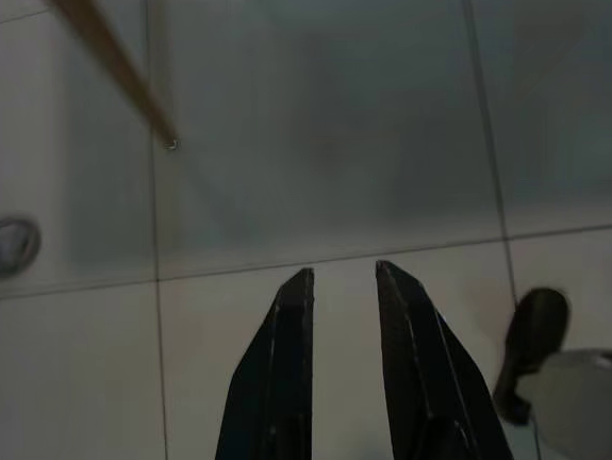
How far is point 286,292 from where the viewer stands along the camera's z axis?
0.307ft

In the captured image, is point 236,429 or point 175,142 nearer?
point 236,429

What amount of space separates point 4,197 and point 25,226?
0.255ft

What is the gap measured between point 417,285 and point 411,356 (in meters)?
0.02

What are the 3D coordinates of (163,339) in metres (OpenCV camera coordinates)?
(-0.230, 0.176, 0.713)

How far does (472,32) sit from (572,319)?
1.555 feet

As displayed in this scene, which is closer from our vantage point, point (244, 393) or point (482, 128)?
point (244, 393)

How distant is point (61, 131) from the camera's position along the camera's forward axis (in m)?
0.84

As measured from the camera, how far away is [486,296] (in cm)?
61.4

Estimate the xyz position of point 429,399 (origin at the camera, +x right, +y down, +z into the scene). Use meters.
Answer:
(0.019, 0.027, 0.069)

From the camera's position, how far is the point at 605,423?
28.8 centimetres

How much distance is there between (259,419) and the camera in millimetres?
68

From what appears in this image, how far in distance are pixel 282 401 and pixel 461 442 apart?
2.7cm

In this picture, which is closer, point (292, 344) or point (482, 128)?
point (292, 344)

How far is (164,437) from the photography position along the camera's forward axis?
26.95 inches

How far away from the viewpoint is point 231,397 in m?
0.08

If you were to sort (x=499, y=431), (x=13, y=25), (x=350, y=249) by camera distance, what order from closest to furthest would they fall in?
(x=499, y=431), (x=350, y=249), (x=13, y=25)

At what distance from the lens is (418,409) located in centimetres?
7.1

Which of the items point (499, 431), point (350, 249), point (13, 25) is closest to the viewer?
point (499, 431)

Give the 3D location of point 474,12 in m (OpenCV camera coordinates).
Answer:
(0.281, -0.363, 0.718)

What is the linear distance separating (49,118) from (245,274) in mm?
519

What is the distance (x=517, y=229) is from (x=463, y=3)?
0.40 metres

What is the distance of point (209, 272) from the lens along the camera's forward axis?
2.344 ft
